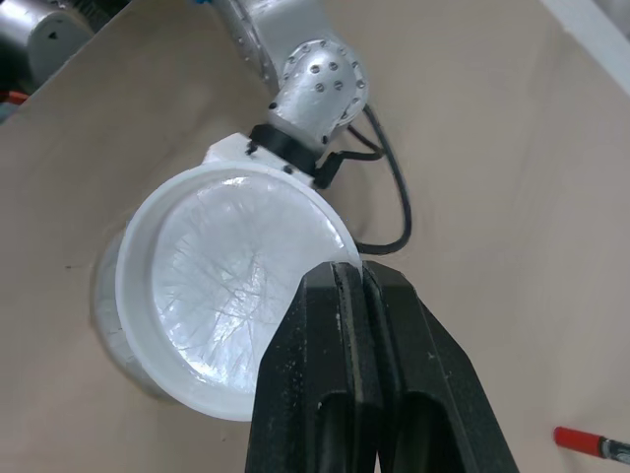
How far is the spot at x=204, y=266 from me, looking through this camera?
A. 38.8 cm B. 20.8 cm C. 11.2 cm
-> C.
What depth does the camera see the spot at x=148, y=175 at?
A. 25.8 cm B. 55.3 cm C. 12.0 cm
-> A.
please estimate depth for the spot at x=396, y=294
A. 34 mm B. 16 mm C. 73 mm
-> C.
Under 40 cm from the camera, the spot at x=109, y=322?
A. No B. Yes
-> B.
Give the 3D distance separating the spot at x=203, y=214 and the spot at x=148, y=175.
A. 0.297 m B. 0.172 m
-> B.
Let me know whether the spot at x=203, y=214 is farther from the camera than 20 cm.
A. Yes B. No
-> B.
